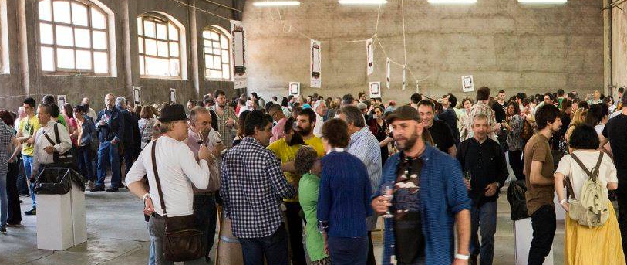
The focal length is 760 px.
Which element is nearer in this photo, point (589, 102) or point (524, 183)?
point (524, 183)

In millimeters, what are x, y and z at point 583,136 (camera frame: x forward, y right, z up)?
(5082, 1807, -26)

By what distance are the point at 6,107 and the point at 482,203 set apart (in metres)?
9.80

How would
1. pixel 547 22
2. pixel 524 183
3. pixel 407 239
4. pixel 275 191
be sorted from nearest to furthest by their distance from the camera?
pixel 407 239
pixel 275 191
pixel 524 183
pixel 547 22

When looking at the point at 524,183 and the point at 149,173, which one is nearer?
the point at 149,173

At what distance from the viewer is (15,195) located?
8651 mm

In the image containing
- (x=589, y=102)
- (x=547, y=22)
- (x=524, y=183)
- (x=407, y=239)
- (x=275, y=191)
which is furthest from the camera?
(x=547, y=22)

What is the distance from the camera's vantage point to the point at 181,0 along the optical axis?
20591 mm

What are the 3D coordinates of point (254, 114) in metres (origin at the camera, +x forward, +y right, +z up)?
(5.12, -0.40, 0.12)

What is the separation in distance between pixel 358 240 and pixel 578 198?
1702 millimetres

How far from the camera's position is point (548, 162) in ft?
17.5

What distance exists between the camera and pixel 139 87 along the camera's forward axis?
58.1ft

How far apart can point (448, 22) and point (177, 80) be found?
336 inches

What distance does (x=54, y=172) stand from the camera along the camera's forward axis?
24.9 feet

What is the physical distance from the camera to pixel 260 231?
4.65 metres

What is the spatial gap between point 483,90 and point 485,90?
7 cm

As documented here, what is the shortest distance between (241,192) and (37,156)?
449 centimetres

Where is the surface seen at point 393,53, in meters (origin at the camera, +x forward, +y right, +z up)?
(23.52, 2.48, 2.42)

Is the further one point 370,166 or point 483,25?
point 483,25

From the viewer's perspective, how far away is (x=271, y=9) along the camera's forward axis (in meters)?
24.0

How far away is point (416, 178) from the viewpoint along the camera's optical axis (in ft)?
12.3

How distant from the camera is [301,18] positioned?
23855mm

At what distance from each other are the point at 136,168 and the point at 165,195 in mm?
333
